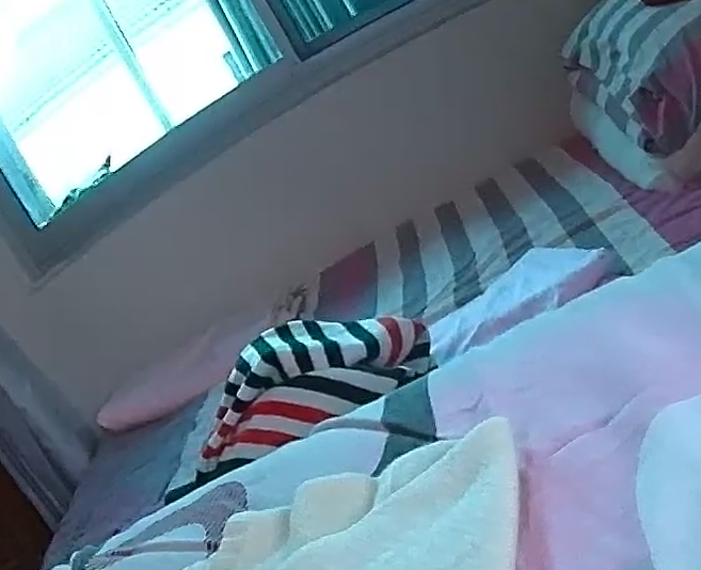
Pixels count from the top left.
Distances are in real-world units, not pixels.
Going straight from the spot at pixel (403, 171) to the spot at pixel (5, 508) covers 1.47 m.
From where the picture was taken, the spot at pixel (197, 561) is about 0.36 m away.
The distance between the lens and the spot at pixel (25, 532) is 2.16 m.
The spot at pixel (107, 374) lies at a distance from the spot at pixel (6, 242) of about 0.46 m.
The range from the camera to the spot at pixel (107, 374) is 2.04 m.
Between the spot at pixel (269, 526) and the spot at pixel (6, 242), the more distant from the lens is the spot at pixel (6, 242).
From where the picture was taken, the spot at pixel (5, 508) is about 2.15 m away.
